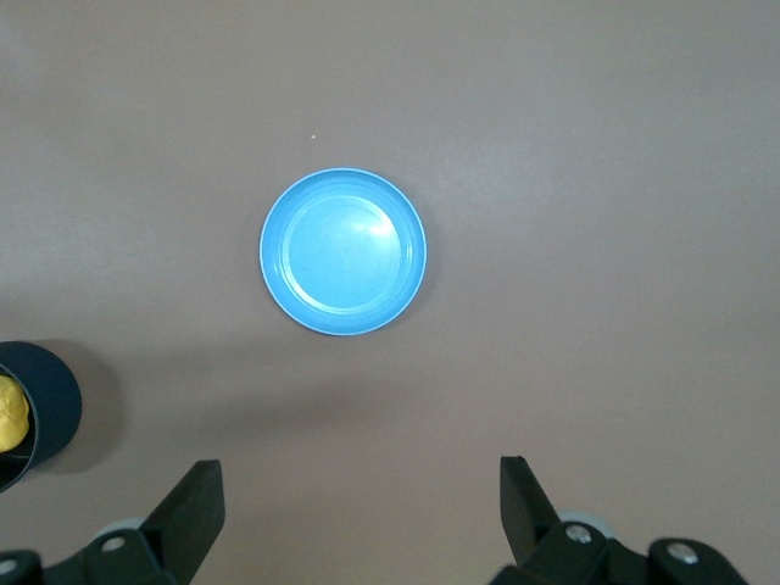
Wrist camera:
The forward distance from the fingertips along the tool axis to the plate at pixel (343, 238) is 42 centimeters.
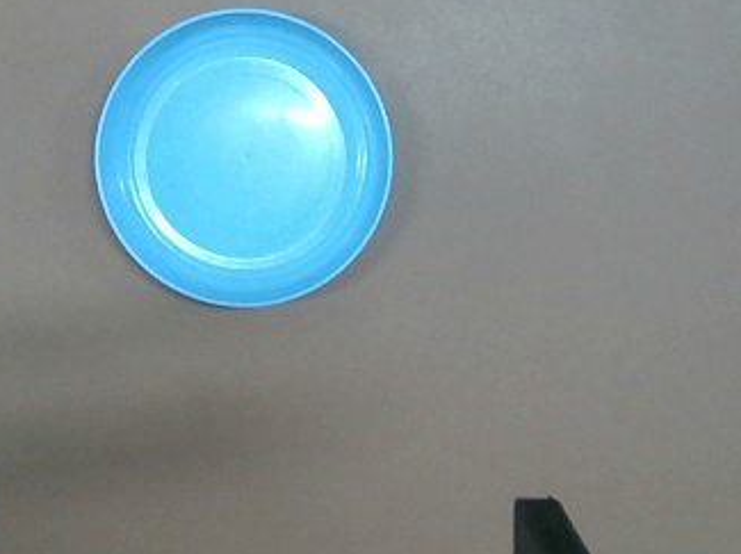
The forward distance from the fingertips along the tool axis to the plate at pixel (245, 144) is 44 centimeters.
